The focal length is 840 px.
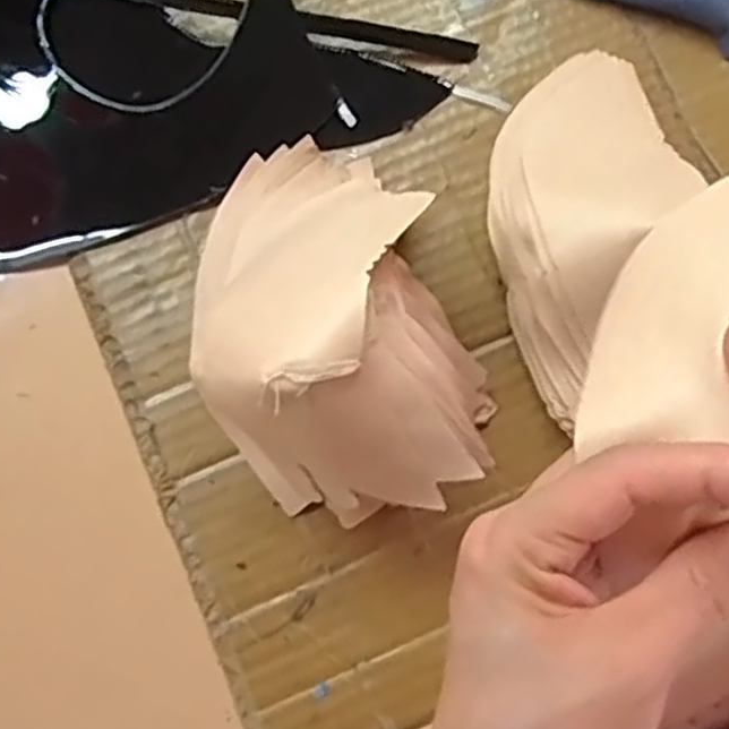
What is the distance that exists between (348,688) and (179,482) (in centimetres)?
11.2

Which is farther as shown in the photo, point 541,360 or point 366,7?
point 366,7

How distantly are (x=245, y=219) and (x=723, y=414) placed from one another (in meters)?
0.23

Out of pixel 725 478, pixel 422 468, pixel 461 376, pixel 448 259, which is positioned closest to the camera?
pixel 725 478

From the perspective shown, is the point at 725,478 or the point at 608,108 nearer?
the point at 725,478

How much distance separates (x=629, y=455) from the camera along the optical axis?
217mm

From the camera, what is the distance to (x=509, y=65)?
39.7 centimetres

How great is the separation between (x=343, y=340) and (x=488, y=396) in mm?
115

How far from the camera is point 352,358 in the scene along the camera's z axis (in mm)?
279

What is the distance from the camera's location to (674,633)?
8.44 inches

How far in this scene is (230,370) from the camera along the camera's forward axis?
29.7 centimetres

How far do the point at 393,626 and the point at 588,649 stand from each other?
0.513 feet

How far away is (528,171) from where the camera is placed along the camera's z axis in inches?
13.78

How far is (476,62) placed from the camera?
39.7cm

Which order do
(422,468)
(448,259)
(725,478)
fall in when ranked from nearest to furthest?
(725,478) < (422,468) < (448,259)

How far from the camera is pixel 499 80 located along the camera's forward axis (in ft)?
1.30

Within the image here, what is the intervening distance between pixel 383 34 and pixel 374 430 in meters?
0.20

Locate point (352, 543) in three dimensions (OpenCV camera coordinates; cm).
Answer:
(-0.5, 7.6, 35.9)

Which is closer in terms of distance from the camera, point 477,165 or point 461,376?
point 461,376

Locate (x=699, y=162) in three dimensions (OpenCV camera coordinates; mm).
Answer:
(158, -95, 389)

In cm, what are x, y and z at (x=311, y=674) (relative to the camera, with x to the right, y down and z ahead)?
(-2.2, 12.8, 35.0)

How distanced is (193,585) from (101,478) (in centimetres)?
6.4

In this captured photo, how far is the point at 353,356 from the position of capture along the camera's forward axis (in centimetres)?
27.9
